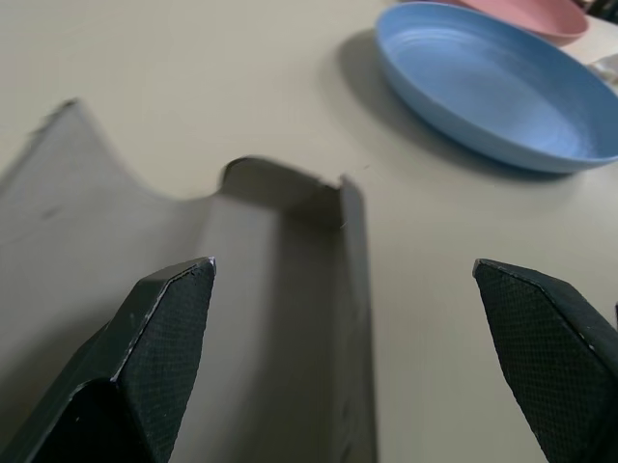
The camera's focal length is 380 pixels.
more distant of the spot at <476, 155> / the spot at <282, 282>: the spot at <476, 155>
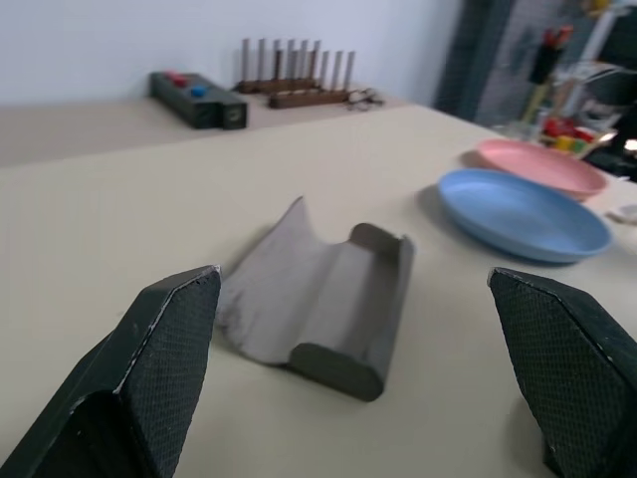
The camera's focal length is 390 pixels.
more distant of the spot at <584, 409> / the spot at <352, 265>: the spot at <352, 265>
